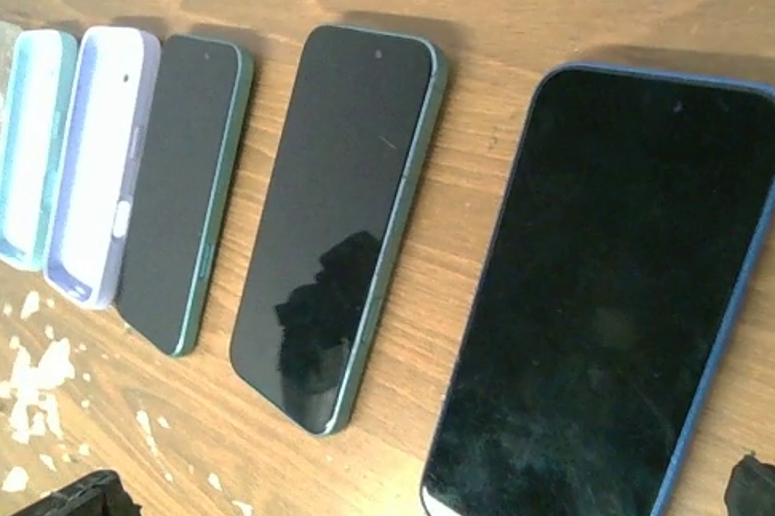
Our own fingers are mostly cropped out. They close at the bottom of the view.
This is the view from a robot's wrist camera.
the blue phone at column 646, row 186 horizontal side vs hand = right
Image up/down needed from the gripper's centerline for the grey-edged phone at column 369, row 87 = up
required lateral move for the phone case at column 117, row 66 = left
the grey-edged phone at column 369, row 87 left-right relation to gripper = left
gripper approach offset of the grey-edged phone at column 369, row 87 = 156mm
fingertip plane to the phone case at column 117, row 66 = 293mm
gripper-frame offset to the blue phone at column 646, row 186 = right 55mm, up 25mm, forward 83mm
